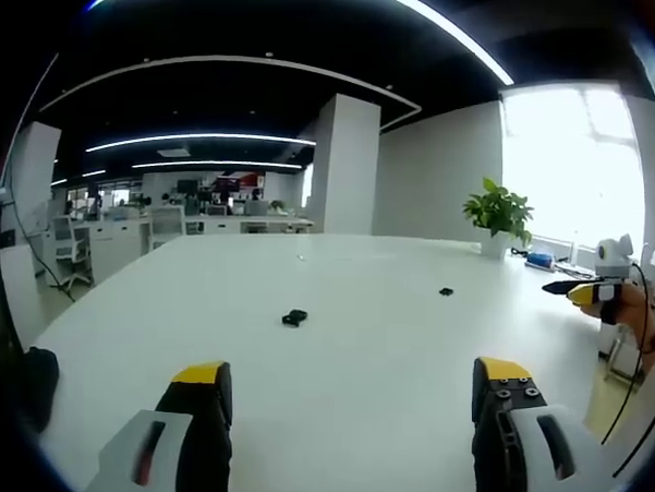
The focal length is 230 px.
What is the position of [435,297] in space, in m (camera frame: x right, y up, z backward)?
(0.183, -0.087, -0.356)

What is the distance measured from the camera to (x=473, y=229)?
2280mm

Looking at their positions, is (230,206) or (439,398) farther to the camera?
(230,206)

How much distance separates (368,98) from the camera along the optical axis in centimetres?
287.8

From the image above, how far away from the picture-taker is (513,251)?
1085mm

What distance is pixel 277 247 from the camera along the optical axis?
73.5 cm

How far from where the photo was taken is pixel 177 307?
0.835ft

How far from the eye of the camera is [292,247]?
753mm

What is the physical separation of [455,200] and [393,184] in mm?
1285

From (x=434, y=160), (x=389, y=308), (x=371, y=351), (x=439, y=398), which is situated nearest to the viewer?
(x=439, y=398)

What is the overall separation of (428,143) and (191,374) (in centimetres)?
352.3

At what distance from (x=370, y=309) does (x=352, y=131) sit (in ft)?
10.171

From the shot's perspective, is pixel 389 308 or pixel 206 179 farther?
pixel 206 179

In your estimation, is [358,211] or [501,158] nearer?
[501,158]

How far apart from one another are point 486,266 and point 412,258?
26.7 centimetres

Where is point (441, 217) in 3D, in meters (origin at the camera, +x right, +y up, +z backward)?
(1.474, 0.381, -2.717)

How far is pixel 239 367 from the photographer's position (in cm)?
16.6

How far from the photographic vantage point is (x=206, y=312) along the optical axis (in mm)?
254

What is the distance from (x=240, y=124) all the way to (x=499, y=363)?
16.332 ft

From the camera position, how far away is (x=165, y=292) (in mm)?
292

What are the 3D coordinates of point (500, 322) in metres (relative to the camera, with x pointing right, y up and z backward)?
(0.247, -0.108, -0.249)

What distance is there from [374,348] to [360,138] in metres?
3.213

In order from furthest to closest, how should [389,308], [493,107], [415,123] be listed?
[415,123] → [493,107] → [389,308]
